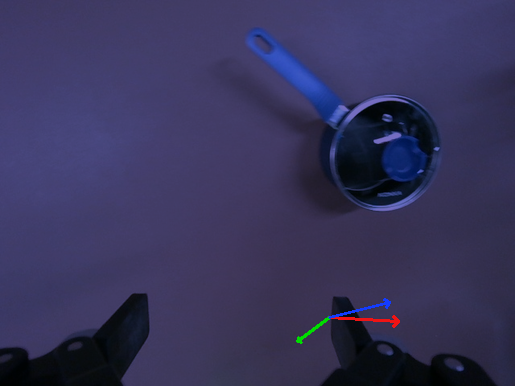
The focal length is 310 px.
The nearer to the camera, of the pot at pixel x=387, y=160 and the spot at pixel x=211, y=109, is the pot at pixel x=387, y=160.
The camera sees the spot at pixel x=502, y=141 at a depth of 22 inches.
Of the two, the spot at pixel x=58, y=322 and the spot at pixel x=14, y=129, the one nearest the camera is the spot at pixel x=14, y=129.
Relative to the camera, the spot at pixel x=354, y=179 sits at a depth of 19 inches.
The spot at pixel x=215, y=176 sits 21 inches from the camera.
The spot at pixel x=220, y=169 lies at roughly 21 inches from the camera.
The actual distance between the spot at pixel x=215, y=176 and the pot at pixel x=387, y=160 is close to 11 inches.
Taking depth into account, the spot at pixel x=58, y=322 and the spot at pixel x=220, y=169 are 16 inches apart.
